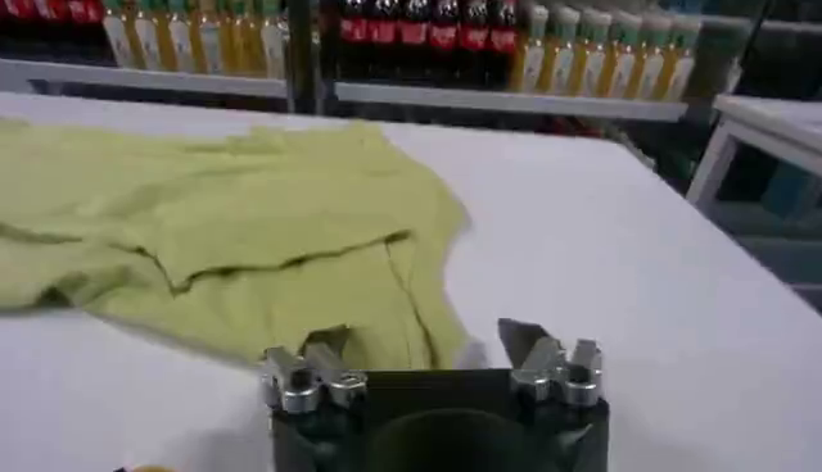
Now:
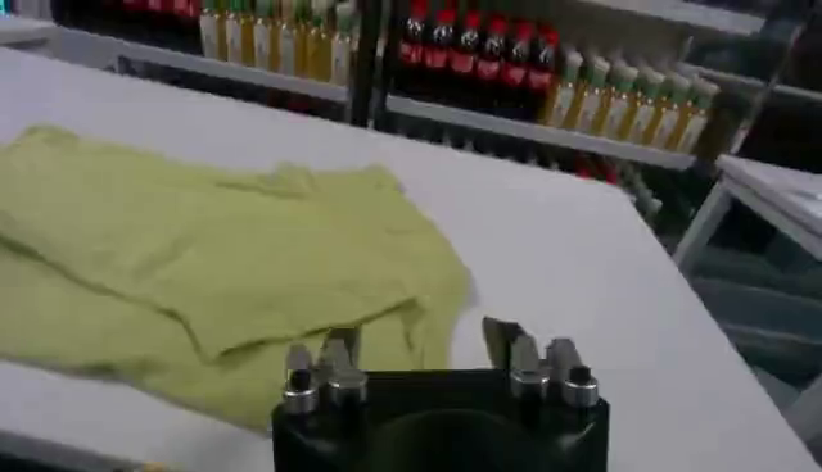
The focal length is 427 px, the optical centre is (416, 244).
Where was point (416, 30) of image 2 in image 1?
[356, 3]
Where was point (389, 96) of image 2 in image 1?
[337, 84]
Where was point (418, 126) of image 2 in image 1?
[375, 111]
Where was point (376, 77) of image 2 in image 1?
[316, 66]
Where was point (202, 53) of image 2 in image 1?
[115, 63]
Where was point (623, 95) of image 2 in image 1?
[599, 46]
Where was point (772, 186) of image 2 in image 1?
[786, 120]
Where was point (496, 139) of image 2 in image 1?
[463, 114]
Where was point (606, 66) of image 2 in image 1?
[576, 15]
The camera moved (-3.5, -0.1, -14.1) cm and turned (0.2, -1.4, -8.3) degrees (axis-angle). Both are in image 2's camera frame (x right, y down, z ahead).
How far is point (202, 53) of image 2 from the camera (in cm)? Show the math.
Same point in image 1: (115, 63)
Lens distortion: small
Without the rotation = (115, 63) rotated by (-0.2, 1.4, 8.3) degrees = (159, 28)
Disparity in x = 159 - 202 = -43 px
Pixels from centre = 159 - 416 = -257 px
Depth = (focal length * move right - pixels from centre * move ahead) / disparity = (427 * (-3.5) - (-257) * (-14.1)) / (-43) = (-1494.5 - 3623.7) / (-43) = -5118.2 / (-43) = 119.0 cm
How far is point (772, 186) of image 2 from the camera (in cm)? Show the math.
Same point in image 1: (786, 120)
Lens distortion: small
Without the rotation = (786, 120) rotated by (-0.2, 1.4, 8.3) degrees = (819, 175)
Disparity in x = 819 - 772 = 47 px
Pixels from centre = 819 - 416 = 403 px
Depth = (focal length * move right - pixels from centre * move ahead) / disparity = (427 * (-3.5) - 403 * (-14.1)) / 47 = (-1494.5 - (-5682.3)) / 47 = 4187.8 / 47 = 89.1 cm
